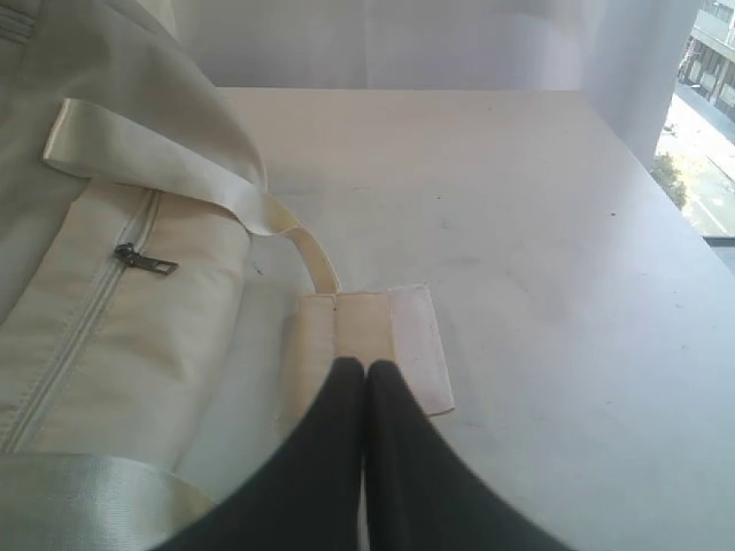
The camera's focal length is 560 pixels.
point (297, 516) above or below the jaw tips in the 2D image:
below
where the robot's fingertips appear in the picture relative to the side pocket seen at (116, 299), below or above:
below
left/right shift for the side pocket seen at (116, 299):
12.4 cm left
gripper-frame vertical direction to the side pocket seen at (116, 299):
down
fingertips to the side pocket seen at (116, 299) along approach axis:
16.2 cm
